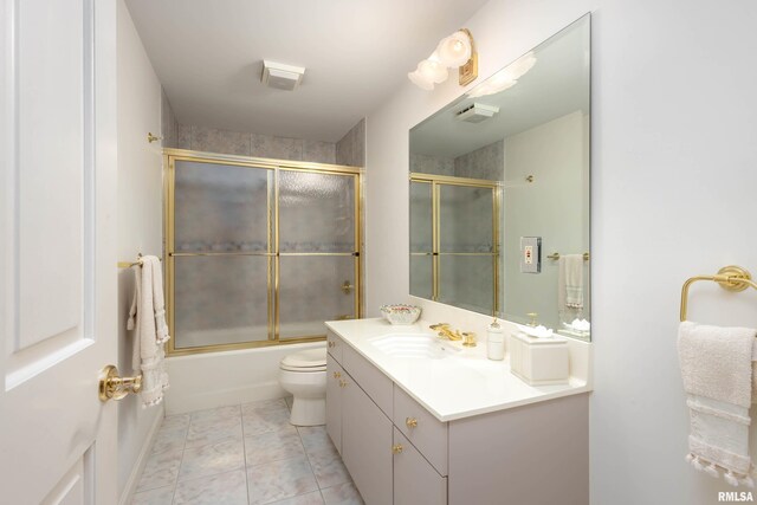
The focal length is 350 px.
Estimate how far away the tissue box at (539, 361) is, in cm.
117.2
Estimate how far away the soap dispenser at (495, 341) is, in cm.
144.4
